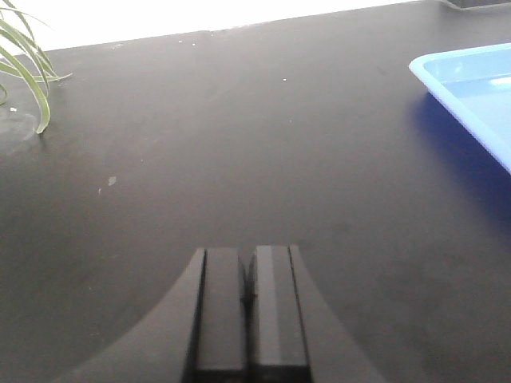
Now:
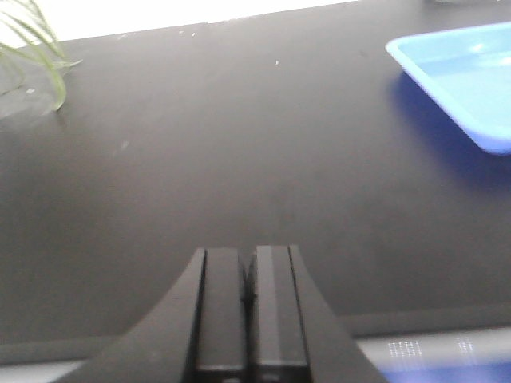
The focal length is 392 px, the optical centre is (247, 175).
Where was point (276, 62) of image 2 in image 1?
[284, 79]
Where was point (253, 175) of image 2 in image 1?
[262, 224]
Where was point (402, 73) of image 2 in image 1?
[427, 94]
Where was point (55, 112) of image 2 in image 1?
[38, 135]
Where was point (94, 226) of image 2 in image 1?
[73, 290]
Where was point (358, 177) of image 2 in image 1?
[388, 232]
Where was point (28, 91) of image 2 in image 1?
[11, 109]
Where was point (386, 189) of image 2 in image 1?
[423, 250]
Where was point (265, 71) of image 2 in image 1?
[272, 89]
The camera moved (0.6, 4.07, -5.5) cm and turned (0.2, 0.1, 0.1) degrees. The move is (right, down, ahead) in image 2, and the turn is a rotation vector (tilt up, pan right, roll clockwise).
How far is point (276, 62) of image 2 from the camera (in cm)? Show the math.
Match in image 1: (284, 79)
Lens distortion: small
Without the rotation = (284, 79) rotated by (-0.2, -0.1, -0.1) degrees = (283, 80)
Disparity in y = 80 - 62 = 18 px
Pixels from centre = 80 - 175 = -95 px
Depth = (focal length * move down - pixels from centre * move ahead) / disparity = (392 * 4.07 - (-95) * (-5.5)) / 18 = (1595.44 - 522.5) / 18 = 1072.94 / 18 = 59.6 cm
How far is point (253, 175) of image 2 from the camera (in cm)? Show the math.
Match in image 1: (262, 224)
Lens distortion: small
Without the rotation = (262, 224) rotated by (-0.2, -0.1, -0.1) degrees = (261, 225)
Disparity in y = 225 - 175 = 50 px
Pixels from centre = 225 - 175 = 50 px
Depth = (focal length * move down - pixels from centre * move ahead) / disparity = (392 * 4.07 - 50 * (-5.5)) / 50 = (1595.44 - (-275)) / 50 = 1870.44 / 50 = 37.4 cm
